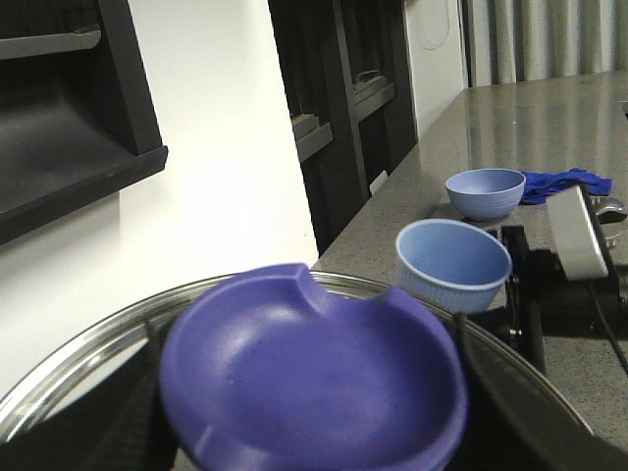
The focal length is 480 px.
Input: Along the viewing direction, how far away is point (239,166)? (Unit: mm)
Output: Point (239,166) sits about 667 millimeters away.
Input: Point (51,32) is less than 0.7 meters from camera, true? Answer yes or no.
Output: yes
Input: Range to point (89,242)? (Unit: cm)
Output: 45.9 centimeters, roughly.
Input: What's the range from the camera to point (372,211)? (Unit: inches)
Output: The depth is 41.0 inches.
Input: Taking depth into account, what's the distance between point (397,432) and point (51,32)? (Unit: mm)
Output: Around 397 millimeters.
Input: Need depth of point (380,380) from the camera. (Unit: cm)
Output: It's roughly 8.8 centimeters from the lens.
